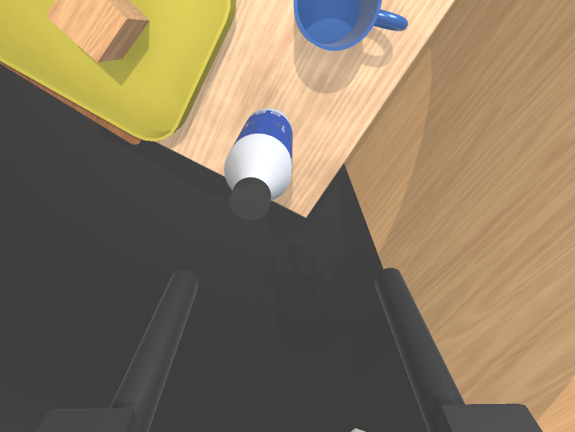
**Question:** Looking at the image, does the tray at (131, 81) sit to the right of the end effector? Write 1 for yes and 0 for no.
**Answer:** 0

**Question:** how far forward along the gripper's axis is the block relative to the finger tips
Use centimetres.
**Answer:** approx. 25.0 centimetres

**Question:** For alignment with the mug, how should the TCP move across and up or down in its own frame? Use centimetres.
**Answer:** right 6.2 centimetres, then up 10.2 centimetres

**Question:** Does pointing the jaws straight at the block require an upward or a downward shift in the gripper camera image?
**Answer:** up

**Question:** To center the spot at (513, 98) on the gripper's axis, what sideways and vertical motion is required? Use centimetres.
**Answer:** right 28.7 centimetres, then up 2.1 centimetres

